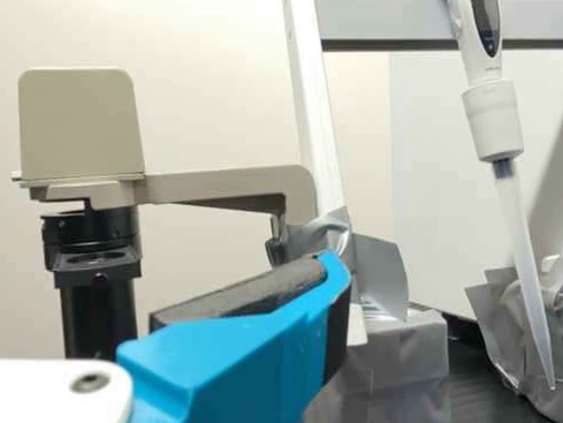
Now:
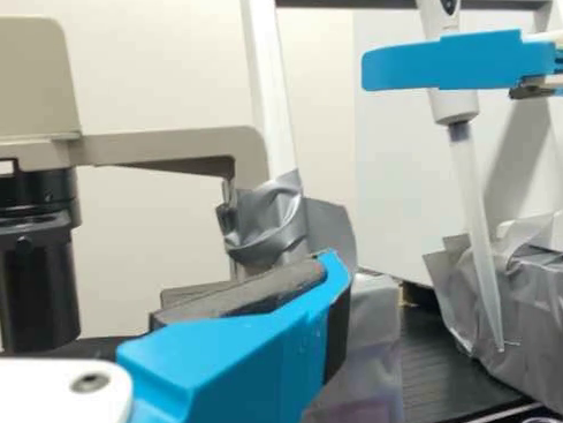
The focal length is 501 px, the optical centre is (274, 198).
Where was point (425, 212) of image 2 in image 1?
[465, 245]
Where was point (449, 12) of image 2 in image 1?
[491, 54]
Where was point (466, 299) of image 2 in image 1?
[512, 333]
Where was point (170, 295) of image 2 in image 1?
hidden
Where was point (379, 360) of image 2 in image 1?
[428, 396]
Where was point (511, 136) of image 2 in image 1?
[553, 170]
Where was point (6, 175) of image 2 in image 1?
[77, 213]
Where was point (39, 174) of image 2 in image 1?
[107, 212]
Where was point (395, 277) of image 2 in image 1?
[435, 309]
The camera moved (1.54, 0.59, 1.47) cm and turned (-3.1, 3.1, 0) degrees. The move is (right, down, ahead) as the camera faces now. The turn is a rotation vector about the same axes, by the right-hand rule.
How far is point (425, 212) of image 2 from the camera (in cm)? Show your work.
In image 1: (465, 245)
Lens distortion: small
Corrected for the turn = (465, 245) rotated by (3.1, -3.1, 0) degrees = (434, 217)
Parallax in x = 434 − 425 = 9 px, too small to triangulate
Estimated depth ≈ 62.3 cm
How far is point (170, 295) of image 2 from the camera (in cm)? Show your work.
In image 1: hidden, so can't triangulate
Estimated depth ≈ 82.0 cm
